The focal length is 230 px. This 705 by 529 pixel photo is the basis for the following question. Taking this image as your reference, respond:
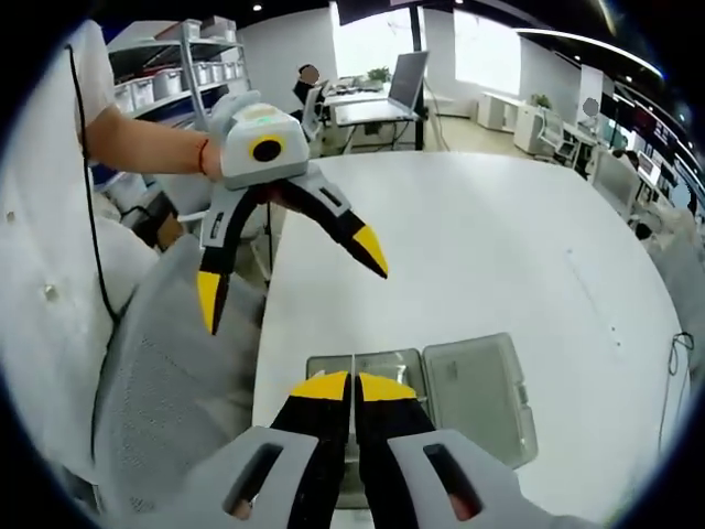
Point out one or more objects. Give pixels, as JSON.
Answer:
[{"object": "grey mesh chair", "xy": [165, 363]}]

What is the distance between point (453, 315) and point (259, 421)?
0.277 metres

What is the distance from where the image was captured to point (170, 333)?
19.5 cm

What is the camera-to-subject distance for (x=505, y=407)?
178 mm

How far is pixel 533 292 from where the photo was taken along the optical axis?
290 millimetres

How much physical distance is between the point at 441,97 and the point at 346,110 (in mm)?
1619

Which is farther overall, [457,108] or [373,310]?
[457,108]

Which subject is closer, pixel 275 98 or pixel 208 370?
pixel 208 370

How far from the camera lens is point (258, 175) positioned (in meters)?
0.175

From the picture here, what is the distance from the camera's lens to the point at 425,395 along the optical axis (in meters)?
0.192

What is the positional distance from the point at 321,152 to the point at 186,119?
1736 millimetres

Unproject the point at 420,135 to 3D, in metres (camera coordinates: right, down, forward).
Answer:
(0.261, -0.527, 0.779)

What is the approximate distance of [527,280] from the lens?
306 mm

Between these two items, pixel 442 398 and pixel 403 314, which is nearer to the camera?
pixel 442 398

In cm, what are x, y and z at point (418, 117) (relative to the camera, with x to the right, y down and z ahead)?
(21.2, -50.0, 62.8)

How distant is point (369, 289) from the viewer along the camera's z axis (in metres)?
0.329

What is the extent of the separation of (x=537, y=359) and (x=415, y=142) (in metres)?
0.873

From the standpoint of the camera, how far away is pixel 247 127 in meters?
0.131
